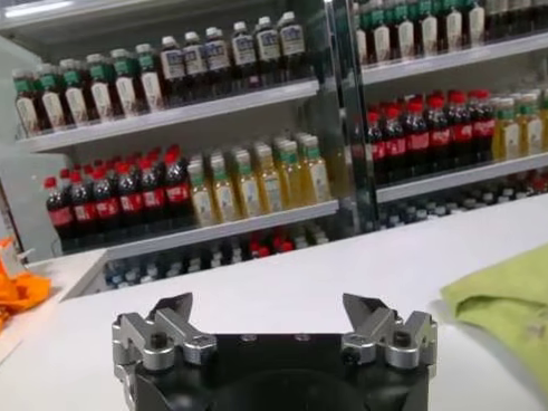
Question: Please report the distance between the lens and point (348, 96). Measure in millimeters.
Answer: 1000 mm

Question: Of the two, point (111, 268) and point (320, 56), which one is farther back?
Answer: point (111, 268)

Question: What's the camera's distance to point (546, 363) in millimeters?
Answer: 315 mm

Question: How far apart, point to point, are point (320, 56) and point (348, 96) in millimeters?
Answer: 147 mm

